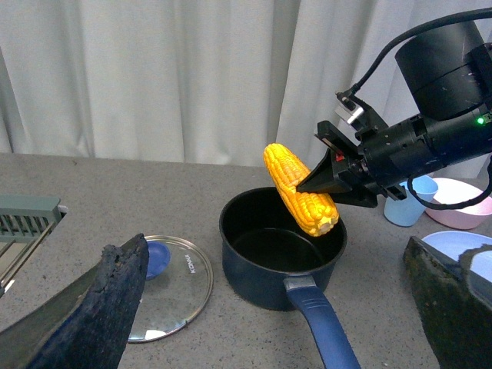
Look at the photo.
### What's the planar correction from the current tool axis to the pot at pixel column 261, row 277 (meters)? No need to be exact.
Move the gripper 0.01 meters right and 0.20 meters down.

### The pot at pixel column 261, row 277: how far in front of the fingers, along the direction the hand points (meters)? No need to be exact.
Roughly 0.18 meters ahead of the tips.

